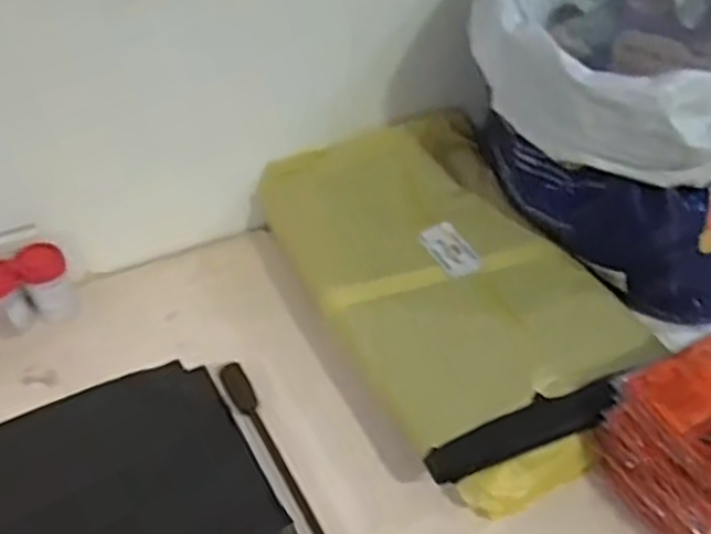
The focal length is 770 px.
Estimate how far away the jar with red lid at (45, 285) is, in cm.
73.7
